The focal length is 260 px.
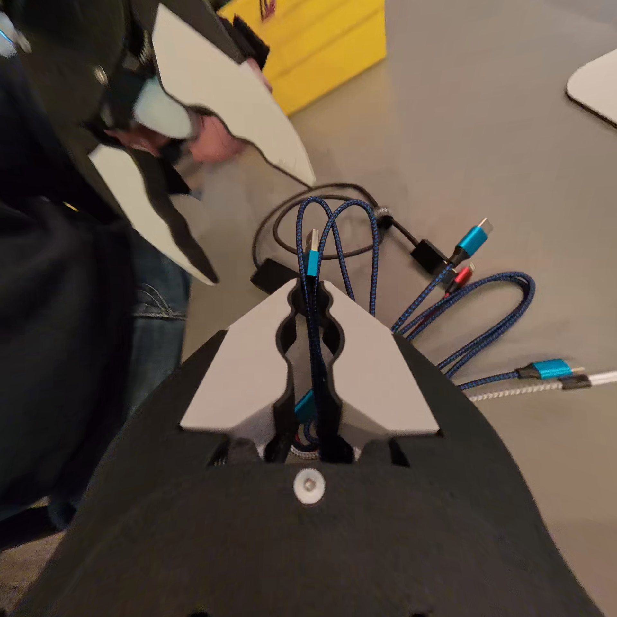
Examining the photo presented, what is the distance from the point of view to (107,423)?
0.291m

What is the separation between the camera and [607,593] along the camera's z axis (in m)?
0.109

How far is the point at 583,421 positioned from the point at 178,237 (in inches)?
9.63

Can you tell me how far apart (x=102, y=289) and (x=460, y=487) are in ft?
1.226

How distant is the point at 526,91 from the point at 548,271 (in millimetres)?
195

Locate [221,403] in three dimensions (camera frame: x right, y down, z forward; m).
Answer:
(-0.023, 0.025, 0.069)

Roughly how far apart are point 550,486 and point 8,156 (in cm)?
52.9

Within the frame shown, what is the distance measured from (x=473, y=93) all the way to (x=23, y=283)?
18.63 inches

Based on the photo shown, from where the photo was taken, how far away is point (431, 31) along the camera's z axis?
0.345 m

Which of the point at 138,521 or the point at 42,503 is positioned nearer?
the point at 138,521

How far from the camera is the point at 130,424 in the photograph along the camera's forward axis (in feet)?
0.210

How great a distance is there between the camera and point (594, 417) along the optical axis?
13.3 centimetres

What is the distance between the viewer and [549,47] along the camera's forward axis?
252 mm

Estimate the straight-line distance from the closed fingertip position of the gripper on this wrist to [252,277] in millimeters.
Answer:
130

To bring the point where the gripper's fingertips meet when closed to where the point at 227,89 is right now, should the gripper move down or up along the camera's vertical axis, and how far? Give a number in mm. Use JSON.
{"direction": "up", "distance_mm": 83}

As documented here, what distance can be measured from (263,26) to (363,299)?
1.157ft

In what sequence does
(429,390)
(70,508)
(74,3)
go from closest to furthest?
(429,390), (74,3), (70,508)

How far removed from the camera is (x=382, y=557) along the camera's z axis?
41 millimetres

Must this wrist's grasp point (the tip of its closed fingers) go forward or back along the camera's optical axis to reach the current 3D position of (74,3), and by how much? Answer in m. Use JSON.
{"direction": "back", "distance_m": 0.039}

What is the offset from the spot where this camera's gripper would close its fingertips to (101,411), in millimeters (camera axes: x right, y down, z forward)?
(-229, 129, 133)

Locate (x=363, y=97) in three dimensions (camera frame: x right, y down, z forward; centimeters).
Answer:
(7.3, -27.8, 34.2)

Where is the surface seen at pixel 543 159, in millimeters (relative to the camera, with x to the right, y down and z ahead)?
(186, -118, 205)

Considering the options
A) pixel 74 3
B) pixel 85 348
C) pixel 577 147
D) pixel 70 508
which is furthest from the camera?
pixel 70 508

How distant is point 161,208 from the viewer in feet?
0.506

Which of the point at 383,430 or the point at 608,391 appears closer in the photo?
the point at 383,430

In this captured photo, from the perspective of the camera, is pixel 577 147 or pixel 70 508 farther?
pixel 70 508

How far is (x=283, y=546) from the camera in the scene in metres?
0.042
